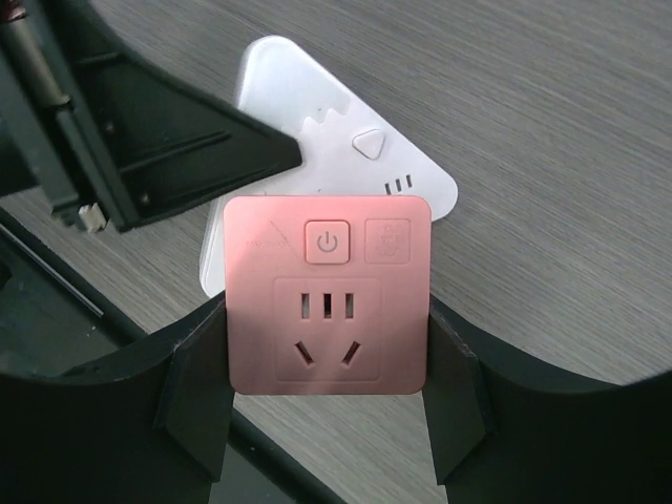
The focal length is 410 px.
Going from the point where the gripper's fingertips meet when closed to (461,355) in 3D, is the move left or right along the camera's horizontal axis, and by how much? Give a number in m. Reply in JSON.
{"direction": "right", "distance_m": 0.031}

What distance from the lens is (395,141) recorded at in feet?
0.699

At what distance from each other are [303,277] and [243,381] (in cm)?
3.5

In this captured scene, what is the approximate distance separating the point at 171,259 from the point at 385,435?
0.187 meters

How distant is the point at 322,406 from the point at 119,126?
0.194m

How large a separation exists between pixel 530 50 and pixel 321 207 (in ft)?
0.741

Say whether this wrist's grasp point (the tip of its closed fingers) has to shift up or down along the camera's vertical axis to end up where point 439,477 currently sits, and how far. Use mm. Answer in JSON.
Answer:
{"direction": "down", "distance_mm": 44}

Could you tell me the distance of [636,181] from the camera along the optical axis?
24.0cm

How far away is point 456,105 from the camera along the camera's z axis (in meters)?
0.266

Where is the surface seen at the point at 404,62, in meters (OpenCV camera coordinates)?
(0.045, -0.127, 0.276)

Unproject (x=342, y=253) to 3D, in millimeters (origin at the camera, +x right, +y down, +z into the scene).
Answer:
(1, 1, 115)

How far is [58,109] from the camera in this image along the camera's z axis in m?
0.145

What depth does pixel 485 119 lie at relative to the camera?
261 millimetres

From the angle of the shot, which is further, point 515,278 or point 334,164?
point 515,278

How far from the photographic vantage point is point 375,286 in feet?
0.382

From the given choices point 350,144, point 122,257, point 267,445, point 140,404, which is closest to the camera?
point 140,404

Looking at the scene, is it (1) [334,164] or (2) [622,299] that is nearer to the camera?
(1) [334,164]

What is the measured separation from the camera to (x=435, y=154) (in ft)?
0.868

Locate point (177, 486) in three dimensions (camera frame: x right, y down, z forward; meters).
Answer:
(-0.034, 0.050, 0.086)

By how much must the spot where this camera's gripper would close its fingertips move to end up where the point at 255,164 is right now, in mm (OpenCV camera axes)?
(-35, -58, 39)

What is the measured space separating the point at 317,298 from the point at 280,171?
0.097m

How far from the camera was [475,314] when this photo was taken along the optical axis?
24.9 cm

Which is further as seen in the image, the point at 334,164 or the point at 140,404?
the point at 334,164

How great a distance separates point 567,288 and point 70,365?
1.114 ft

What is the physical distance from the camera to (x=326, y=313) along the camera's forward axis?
0.118 metres

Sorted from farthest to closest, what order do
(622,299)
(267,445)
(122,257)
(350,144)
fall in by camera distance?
(122,257) → (267,445) → (622,299) → (350,144)

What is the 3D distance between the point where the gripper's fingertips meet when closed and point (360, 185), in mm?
85
